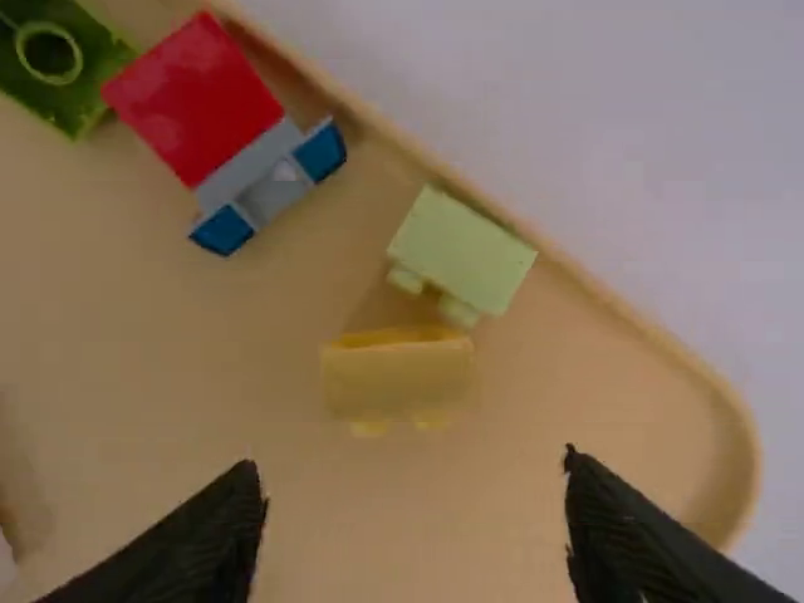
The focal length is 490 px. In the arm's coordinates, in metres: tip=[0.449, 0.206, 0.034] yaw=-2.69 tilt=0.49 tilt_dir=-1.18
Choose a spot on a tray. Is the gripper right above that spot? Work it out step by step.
Tray: at (160, 358)
Going straight down, the gripper lands at: (408, 424)
Offset right in the picture ≈ -0.074 m
Offset up in the picture ≈ 0.021 m
Picture right, in the arm's axes = (cos(yaw), sin(yaw)) = (cos(-2.69), sin(-2.69)) = (-0.900, -0.436)
Picture up, in the arm's axes = (-sin(yaw), cos(yaw)) = (0.436, -0.900)
Move = offset right × picture right + offset up × picture up = -0.074 × (-0.900, -0.436) + 0.021 × (0.436, -0.900) = (0.076, 0.013) m
New position = tip + move = (0.449, 0.206) + (0.076, 0.013) = (0.525, 0.219) m
Length of the move = √(0.076² + 0.013²) = 0.077 m
Lined up (within 0.02 m)? 0.077 ≥ 0.02, so no
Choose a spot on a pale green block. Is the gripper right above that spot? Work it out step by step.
Pale green block: at (445, 241)
Going straight down, the gripper lands at: (408, 424)
Offset right in the picture ≈ 0.008 m
Offset up in the picture ≈ 0.051 m
Picture right, in the arm's axes = (cos(yaw), sin(yaw)) = (cos(-2.69), sin(-2.69)) = (-0.900, -0.436)
Picture up, in the arm's axes = (-sin(yaw), cos(yaw)) = (0.436, -0.900)
Move = offset right × picture right + offset up × picture up = 0.008 × (-0.900, -0.436) + 0.051 × (0.436, -0.900) = (0.015, -0.049) m
New position = tip + move = (0.449, 0.206) + (0.015, -0.049) = (0.464, 0.157) m
Length of the move = √(0.015² + (-0.049)²) = 0.051 m
Lined up (within 0.02 m)? 0.051 ≥ 0.02, so no
